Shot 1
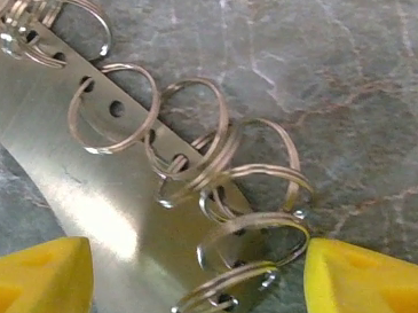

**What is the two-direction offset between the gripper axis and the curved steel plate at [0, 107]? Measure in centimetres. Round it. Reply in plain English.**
I'd say 5 centimetres left and 2 centimetres up.

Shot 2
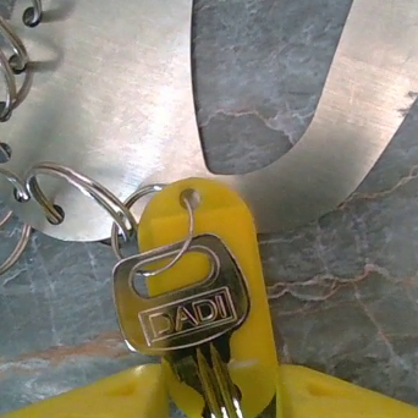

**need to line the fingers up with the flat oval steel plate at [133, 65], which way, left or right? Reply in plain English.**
Easy: left.

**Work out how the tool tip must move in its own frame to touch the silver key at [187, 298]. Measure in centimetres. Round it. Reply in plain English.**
Go 1 centimetre left, 2 centimetres up and 0 centimetres forward.

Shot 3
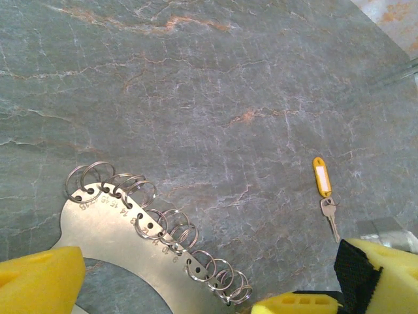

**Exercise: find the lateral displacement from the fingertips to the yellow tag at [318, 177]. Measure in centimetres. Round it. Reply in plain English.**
Estimate: 13 centimetres right.

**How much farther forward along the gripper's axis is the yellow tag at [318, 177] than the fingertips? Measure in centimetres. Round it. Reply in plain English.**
Something like 19 centimetres.

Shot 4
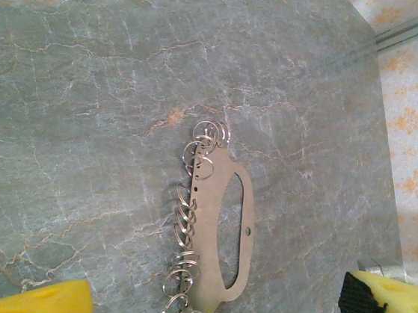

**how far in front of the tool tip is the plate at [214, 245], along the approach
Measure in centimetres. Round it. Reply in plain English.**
About 13 centimetres along the axis.

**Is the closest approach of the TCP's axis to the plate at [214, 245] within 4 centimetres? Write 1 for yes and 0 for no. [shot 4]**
0

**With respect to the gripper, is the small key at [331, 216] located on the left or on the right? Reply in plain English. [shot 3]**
For the small key at [331, 216], it's right.

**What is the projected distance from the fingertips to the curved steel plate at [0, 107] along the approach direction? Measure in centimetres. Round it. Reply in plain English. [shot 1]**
Looks like 4 centimetres.

